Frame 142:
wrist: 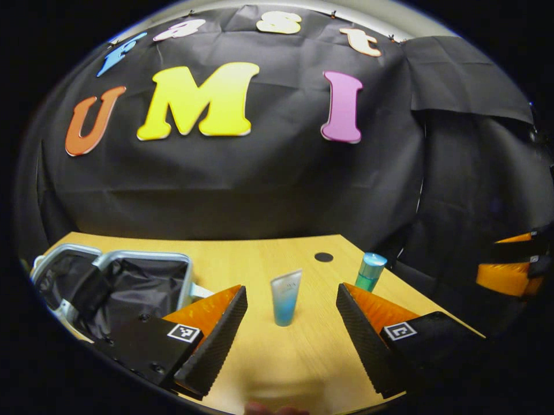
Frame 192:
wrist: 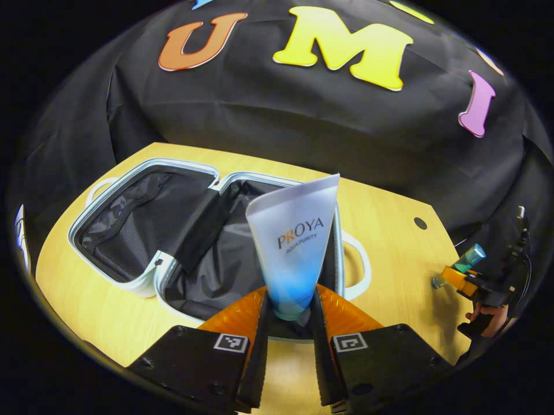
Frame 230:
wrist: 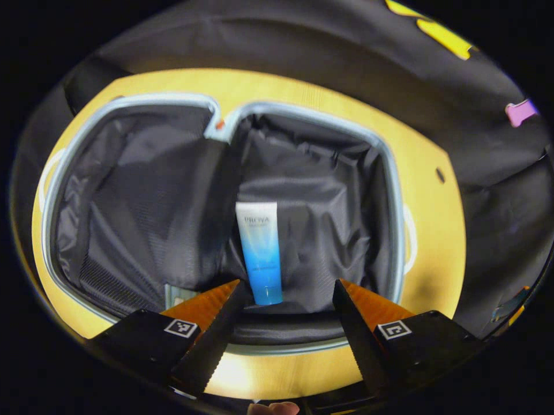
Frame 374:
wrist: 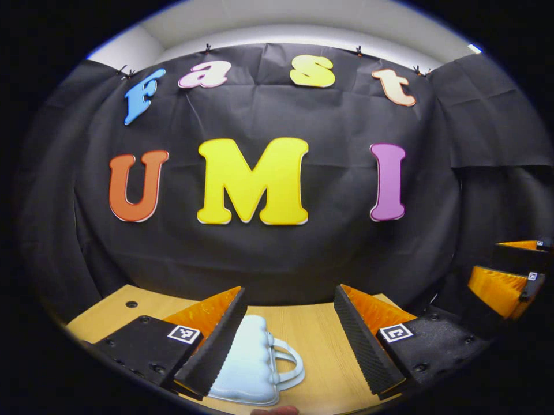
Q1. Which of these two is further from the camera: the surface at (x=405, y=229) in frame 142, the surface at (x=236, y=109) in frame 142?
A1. surface at (x=405, y=229) in frame 142

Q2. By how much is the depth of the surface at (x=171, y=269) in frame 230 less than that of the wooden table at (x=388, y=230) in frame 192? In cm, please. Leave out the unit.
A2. 24.8

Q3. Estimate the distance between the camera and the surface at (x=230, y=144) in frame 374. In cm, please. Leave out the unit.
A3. 52.2

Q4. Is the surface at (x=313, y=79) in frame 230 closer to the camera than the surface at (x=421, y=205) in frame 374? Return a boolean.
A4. true

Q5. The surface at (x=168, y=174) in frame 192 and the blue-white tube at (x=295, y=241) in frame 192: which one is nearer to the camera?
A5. blue-white tube at (x=295, y=241) in frame 192

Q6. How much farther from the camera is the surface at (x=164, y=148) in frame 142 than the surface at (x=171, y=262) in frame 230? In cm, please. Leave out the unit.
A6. 27.7

